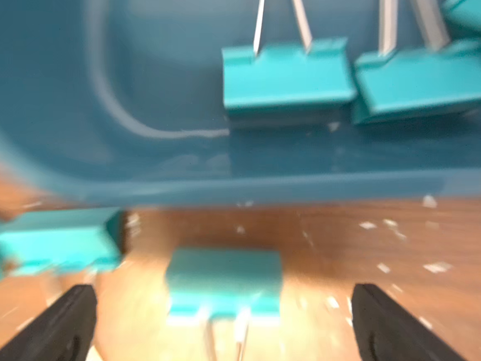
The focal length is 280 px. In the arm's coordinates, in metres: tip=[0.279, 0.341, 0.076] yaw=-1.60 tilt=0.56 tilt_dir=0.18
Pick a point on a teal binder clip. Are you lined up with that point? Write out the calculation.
Teal binder clip: at (289, 75)
Spot straight below the gripper: (218, 265)
Error right in the picture ≈ 0.031 m
Error up in the picture ≈ 0.079 m
Picture right, in the arm's axes = (cos(yaw), sin(yaw)) = (cos(-1.60), sin(-1.60)) = (-0.029, -1.000)
Picture up, in the arm's axes = (-sin(yaw), cos(yaw)) = (1.000, -0.029)
Move = error right × picture right + error up × picture up = 0.031 × (-0.029, -1.000) + 0.079 × (1.000, -0.029) = (0.078, -0.033) m
New position = tip + move = (0.279, 0.341) + (0.078, -0.033) = (0.357, 0.308) m
Distance to move = √(0.078² + (-0.033)²) = 0.085 m
Lined up (within 0.02 m)? 0.085 ≥ 0.02, so no
